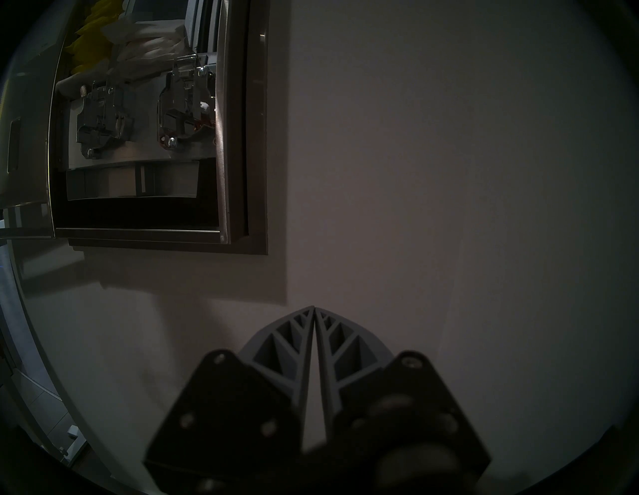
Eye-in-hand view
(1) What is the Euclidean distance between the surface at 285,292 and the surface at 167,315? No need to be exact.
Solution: 19 centimetres.
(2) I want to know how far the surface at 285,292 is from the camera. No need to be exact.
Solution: 33 centimetres.
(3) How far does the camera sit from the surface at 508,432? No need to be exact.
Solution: 37 centimetres.
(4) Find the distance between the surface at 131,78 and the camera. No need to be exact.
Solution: 23 centimetres.
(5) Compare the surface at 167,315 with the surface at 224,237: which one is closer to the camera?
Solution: The surface at 224,237.
